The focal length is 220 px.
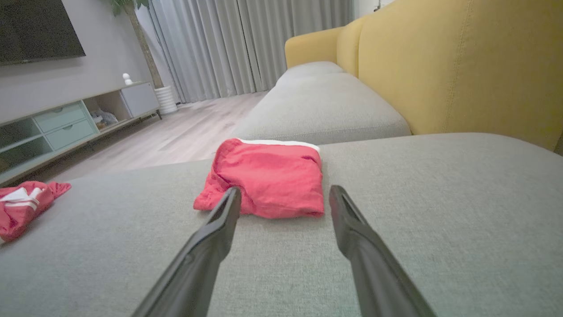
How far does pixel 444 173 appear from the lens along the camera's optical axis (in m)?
0.283

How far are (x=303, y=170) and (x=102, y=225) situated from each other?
291 mm

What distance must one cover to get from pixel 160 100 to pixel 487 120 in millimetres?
3483

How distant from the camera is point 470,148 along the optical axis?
1.124ft

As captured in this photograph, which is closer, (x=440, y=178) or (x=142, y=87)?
(x=440, y=178)

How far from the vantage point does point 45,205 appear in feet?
1.235

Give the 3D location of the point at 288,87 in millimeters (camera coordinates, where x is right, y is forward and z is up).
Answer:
(37, 1225, 384)

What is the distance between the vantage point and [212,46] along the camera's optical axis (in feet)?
11.531

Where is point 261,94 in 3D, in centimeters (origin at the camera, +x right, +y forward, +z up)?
(-29.9, 339.7, 95.8)

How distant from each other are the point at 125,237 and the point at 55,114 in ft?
7.386

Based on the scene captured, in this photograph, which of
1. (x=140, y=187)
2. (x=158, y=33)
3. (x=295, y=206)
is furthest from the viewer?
(x=158, y=33)

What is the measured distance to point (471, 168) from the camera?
28.6 centimetres

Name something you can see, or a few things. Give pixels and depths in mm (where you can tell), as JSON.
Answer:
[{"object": "folded red garment", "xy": [268, 176], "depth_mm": 261}, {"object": "crumpled garment", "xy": [19, 207]}]

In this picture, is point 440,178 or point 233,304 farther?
point 440,178

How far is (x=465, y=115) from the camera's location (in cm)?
49.6

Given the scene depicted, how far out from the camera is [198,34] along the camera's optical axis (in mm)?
3463

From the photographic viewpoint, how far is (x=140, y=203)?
33.1 centimetres

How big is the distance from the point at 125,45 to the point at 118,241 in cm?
357.4
